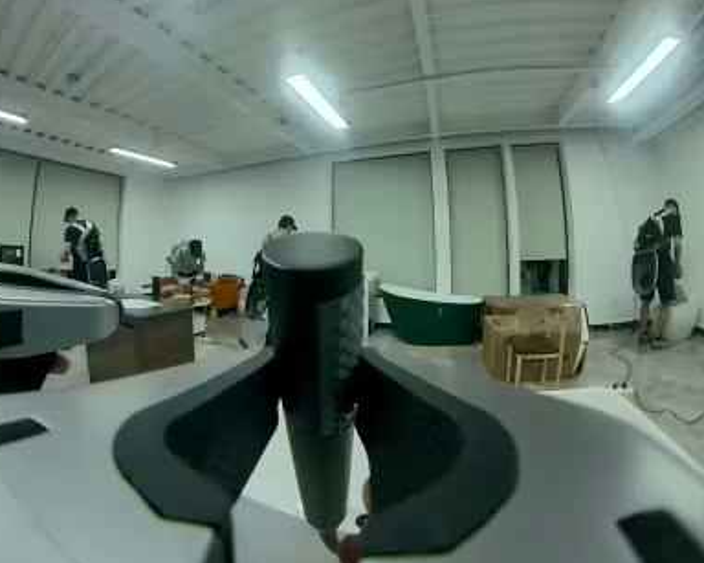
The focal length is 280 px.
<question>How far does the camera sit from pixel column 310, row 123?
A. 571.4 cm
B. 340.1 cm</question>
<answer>B.</answer>
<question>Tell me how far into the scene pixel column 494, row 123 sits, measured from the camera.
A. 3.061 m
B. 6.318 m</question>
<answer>A.</answer>
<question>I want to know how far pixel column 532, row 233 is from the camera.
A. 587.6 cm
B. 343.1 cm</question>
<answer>B.</answer>
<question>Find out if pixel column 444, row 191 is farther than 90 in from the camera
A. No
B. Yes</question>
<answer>B.</answer>
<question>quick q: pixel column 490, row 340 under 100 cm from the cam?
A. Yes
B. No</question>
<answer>B.</answer>
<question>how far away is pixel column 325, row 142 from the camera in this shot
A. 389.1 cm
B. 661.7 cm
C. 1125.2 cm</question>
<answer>A.</answer>
